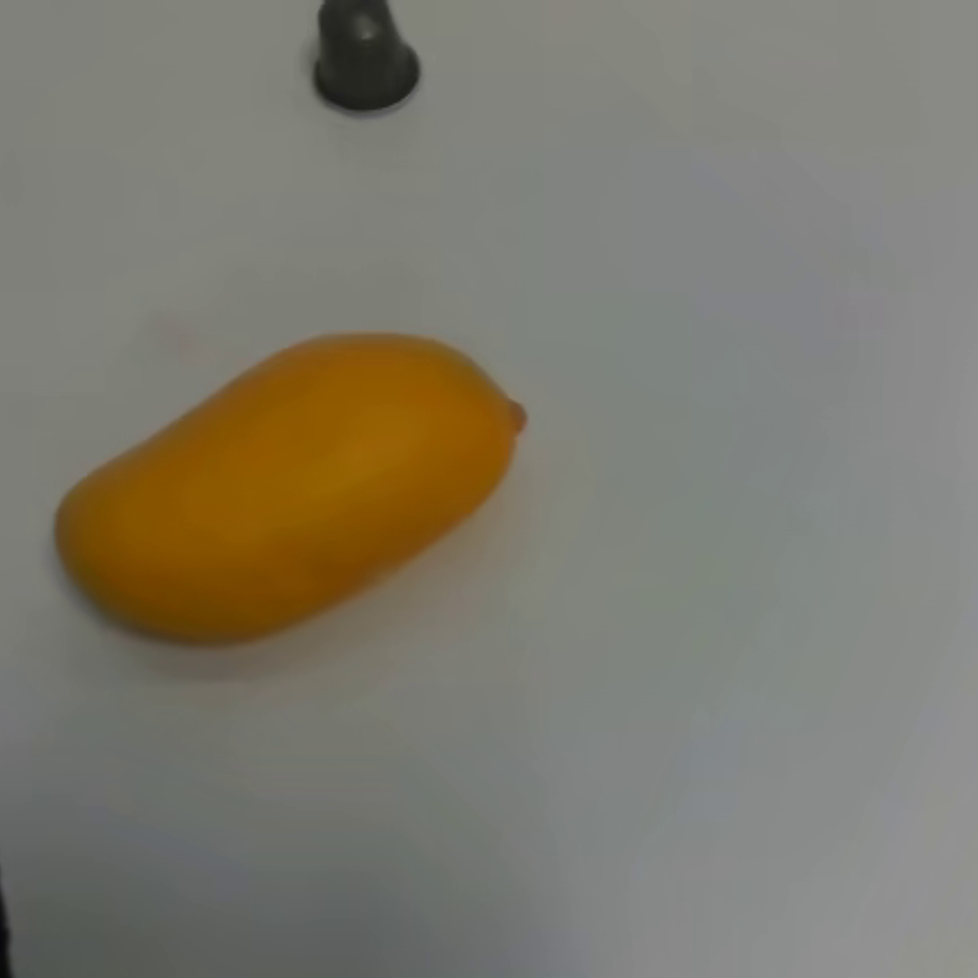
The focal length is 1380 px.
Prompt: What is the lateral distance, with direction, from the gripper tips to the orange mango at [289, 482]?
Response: Something like 7 centimeters to the left.

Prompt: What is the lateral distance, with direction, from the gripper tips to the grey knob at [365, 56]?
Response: Something like 6 centimeters to the left.

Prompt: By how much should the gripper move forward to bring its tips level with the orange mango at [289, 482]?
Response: Around 22 centimeters forward.

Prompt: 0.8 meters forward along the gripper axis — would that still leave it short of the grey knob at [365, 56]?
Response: No

